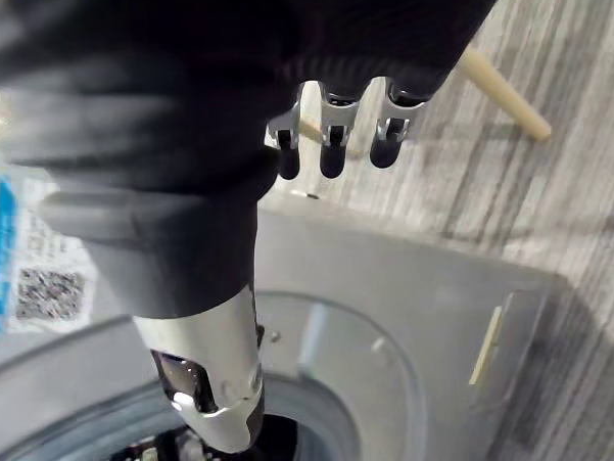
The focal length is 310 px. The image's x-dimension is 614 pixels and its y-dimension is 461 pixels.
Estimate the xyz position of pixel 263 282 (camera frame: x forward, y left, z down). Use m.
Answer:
(0.154, 0.022, 0.026)

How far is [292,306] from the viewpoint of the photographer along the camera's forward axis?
6.59 inches

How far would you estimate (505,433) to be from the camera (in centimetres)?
41.2

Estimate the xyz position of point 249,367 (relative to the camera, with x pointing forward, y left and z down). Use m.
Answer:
(0.078, 0.015, 0.035)

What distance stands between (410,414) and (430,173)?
16.74 inches

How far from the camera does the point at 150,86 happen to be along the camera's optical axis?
0.133ft

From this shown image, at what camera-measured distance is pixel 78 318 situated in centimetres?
11.0

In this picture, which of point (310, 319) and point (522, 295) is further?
point (522, 295)

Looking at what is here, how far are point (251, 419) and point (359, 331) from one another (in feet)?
0.421

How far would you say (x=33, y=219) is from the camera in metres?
0.102

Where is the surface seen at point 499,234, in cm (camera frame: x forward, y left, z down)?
(46.5, -28.3, 0.6)

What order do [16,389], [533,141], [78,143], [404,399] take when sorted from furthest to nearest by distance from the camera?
1. [533,141]
2. [404,399]
3. [16,389]
4. [78,143]

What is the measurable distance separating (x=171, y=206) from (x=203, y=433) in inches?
2.62

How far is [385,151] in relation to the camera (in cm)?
15.8

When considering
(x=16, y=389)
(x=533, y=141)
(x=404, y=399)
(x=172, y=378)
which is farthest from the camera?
(x=533, y=141)

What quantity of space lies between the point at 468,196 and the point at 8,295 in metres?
0.551

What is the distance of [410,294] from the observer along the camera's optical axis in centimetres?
22.7

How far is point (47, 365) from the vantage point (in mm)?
108

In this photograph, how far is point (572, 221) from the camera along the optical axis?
40.0 cm

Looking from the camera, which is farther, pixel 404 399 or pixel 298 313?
pixel 404 399

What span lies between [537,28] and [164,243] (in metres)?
0.624

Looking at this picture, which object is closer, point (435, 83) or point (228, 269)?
point (228, 269)

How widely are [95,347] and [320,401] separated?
0.465 ft
